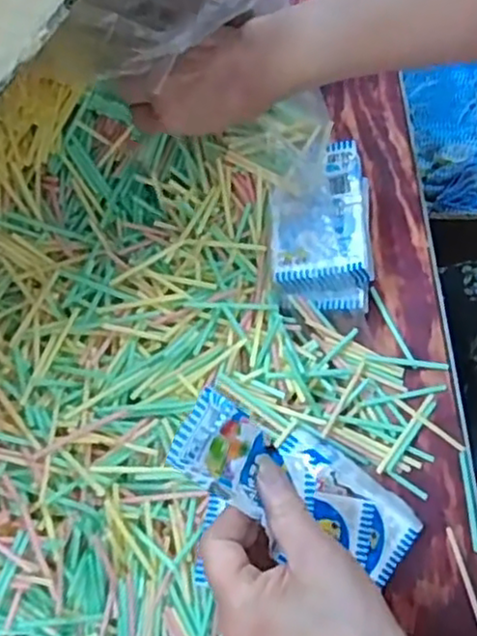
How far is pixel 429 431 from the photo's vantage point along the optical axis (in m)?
0.478

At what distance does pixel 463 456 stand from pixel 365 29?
11.59 inches

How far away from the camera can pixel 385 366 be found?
19.56 inches

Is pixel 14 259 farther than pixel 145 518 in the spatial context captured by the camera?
Yes

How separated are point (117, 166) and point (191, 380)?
0.189 m

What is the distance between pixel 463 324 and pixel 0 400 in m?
0.344

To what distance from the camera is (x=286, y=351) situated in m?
0.478

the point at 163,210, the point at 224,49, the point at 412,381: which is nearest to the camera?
the point at 224,49

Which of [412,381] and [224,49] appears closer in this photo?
[224,49]

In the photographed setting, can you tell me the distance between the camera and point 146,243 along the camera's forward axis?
21.12 inches

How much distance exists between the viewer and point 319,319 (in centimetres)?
49.7

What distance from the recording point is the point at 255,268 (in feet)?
1.687

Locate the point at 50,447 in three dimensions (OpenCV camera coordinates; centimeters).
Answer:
(-11.9, 8.1, 47.6)

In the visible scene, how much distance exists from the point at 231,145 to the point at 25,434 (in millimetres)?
247

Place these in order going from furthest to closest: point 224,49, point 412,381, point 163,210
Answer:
point 163,210, point 412,381, point 224,49

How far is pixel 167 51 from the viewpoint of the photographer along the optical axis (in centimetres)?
40.9

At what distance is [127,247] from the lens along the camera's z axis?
21.10 inches

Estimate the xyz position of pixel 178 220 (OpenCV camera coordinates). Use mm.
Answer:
(-46, -78, 542)

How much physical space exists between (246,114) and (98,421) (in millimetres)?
229

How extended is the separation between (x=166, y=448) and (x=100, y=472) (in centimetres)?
4.3

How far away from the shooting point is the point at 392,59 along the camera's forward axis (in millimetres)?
388

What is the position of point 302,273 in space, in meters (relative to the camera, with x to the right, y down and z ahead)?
(0.047, -0.033, 0.491)

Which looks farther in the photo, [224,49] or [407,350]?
[407,350]
